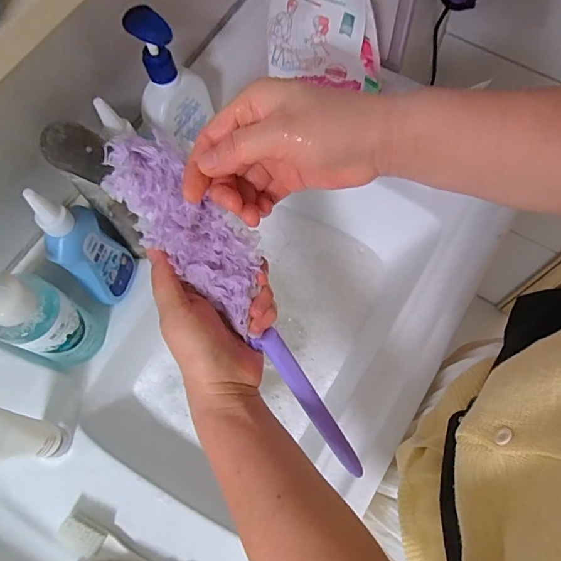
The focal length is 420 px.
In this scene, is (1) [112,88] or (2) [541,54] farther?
(2) [541,54]

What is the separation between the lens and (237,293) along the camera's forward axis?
32.3 cm

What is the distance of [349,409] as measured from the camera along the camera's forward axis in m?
0.476

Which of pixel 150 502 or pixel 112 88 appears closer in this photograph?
pixel 150 502

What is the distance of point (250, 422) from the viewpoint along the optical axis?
0.291 meters

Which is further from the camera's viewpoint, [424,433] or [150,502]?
[150,502]

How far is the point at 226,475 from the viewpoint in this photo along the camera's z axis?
10.62 inches

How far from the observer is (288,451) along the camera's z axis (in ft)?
0.958

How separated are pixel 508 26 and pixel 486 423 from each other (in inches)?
30.16

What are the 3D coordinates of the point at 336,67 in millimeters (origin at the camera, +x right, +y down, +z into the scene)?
(76, -272, 578)

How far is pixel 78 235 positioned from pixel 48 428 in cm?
20.6

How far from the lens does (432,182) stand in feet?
0.980

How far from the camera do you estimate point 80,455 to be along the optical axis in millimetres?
485

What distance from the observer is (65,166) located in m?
0.405

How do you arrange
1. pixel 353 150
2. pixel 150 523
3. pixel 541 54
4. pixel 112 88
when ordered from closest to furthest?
1. pixel 353 150
2. pixel 150 523
3. pixel 112 88
4. pixel 541 54

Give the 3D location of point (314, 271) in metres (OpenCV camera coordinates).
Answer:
(0.055, -0.010, 0.643)

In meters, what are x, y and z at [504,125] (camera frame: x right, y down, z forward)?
(0.140, -0.095, 0.261)

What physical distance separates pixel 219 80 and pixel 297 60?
4.32 inches

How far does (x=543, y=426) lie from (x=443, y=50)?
0.798 meters

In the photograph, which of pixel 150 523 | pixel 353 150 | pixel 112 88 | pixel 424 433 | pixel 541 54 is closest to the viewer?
pixel 353 150

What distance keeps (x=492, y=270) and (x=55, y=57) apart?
1.270m

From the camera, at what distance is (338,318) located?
1.999 ft

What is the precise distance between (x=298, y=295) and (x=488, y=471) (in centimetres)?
40.1
